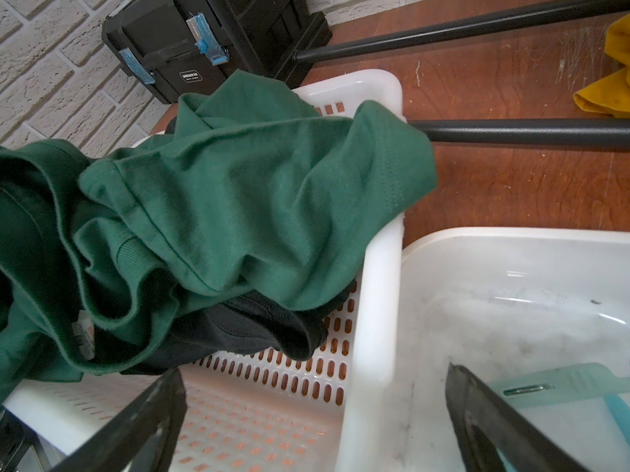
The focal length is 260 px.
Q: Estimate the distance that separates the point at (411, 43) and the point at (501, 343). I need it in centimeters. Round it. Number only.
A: 34
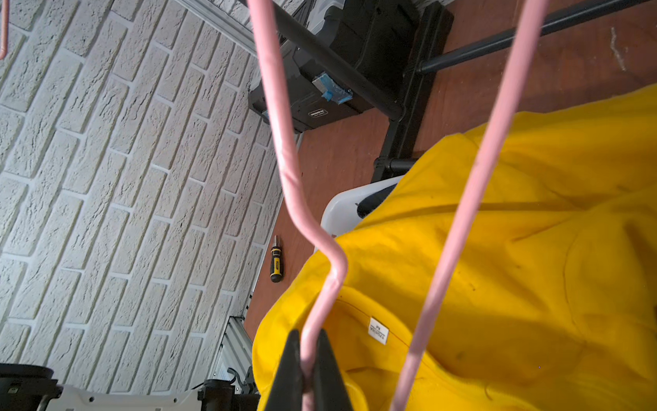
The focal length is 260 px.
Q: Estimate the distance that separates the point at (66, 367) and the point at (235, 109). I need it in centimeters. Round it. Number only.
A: 71
